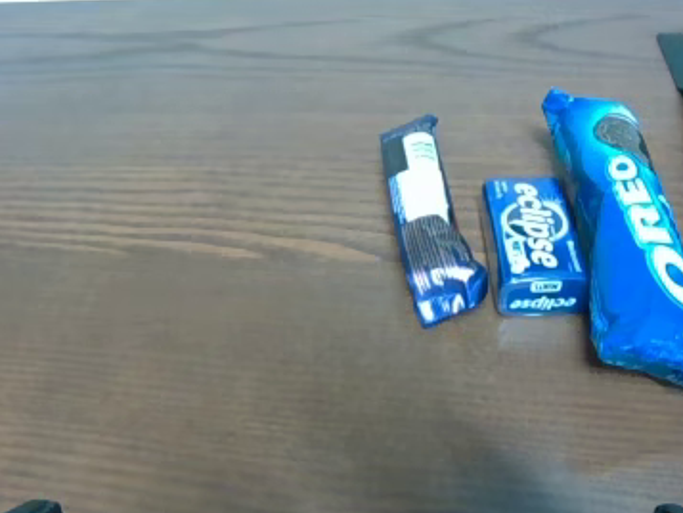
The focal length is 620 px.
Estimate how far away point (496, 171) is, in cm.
36.0
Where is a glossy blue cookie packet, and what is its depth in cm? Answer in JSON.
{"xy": [653, 326], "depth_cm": 23.3}
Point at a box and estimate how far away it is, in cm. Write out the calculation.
Location: (538, 270)
Opposite edges: (488, 250), (576, 241)
Span in pixels = √((576 - 488)² + (250 - 241)²) = 88 px
Actual span ≈ 3.9 cm
Depth = focal length · actual span / span in pixels = 620 · 3.9 / 88 = 27.5 cm
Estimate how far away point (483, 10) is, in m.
0.51
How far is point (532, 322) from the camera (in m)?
0.28
